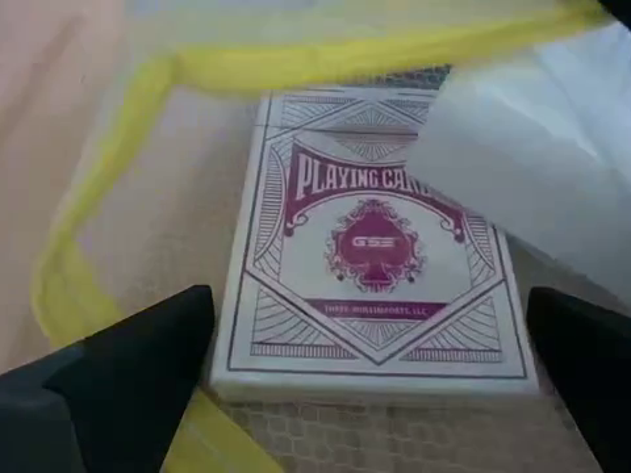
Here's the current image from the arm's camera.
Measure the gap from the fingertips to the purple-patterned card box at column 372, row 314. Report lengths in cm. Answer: About 0.8 centimetres straight-line.
